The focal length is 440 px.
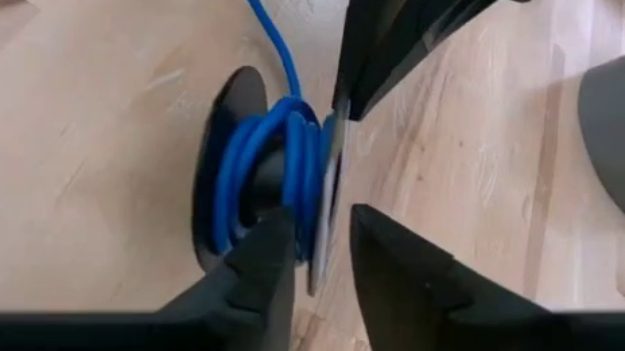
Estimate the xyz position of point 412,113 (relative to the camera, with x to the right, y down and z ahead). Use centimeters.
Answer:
(5.3, -3.3, 23.7)

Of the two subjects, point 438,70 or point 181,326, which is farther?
point 438,70

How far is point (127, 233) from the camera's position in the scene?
0.15 m

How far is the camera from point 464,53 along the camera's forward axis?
10.85 inches

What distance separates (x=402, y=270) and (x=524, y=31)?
305 mm

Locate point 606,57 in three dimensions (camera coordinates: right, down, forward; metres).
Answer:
(0.248, -0.101, 0.381)

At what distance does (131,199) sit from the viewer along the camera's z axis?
149 millimetres

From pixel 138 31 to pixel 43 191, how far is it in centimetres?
7.1

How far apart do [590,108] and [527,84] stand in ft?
0.19

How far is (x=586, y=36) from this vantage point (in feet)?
1.22

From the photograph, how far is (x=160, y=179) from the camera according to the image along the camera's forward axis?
157 mm

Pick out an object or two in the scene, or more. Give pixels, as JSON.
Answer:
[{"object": "cords", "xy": [294, 164]}]

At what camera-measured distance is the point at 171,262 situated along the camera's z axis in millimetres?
152

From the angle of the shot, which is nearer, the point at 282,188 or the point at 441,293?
the point at 441,293

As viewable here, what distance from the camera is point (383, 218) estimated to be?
0.10 m

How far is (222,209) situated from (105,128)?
0.208ft

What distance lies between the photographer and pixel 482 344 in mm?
54
